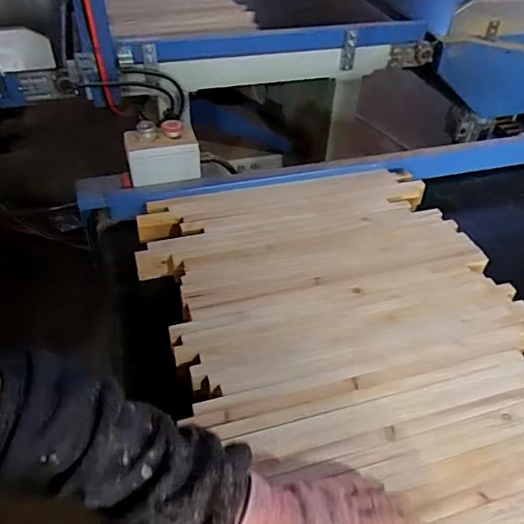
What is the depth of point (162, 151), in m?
0.884
